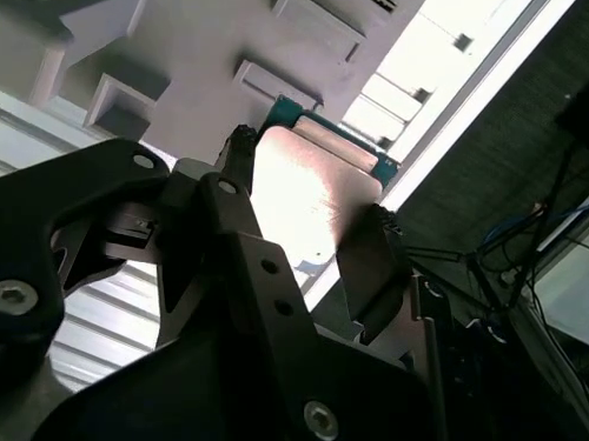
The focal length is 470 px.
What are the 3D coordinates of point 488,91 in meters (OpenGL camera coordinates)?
(0.127, 0.085, -0.312)

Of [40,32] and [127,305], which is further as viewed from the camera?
[127,305]

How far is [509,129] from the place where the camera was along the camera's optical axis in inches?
47.34

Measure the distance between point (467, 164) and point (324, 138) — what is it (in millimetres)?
1206

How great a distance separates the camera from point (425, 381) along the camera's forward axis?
0.086 meters

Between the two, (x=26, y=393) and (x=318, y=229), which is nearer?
(x=26, y=393)

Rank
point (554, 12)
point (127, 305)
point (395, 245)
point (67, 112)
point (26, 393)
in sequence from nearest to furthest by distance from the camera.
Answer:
point (26, 393) < point (395, 245) < point (554, 12) < point (67, 112) < point (127, 305)

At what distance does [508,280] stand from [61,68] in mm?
1448

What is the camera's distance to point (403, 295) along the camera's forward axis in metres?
0.123

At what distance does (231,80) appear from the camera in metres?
0.299

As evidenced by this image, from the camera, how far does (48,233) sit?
0.075 metres

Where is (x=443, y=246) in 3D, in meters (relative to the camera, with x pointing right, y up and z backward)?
(0.436, -0.076, -1.391)

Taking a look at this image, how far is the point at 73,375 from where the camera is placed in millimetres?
449

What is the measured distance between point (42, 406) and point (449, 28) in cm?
30.2

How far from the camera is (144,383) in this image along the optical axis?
0.210 ft

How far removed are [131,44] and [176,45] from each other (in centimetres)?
2.8

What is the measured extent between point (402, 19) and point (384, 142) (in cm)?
8.4

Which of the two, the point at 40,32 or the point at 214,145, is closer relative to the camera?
the point at 40,32

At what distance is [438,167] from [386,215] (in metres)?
1.169

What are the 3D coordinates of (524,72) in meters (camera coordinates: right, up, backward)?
(0.546, 0.352, -1.127)

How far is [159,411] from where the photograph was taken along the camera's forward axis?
0.062 m

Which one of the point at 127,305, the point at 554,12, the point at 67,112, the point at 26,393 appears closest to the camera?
the point at 26,393

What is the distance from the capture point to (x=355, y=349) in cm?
8.8
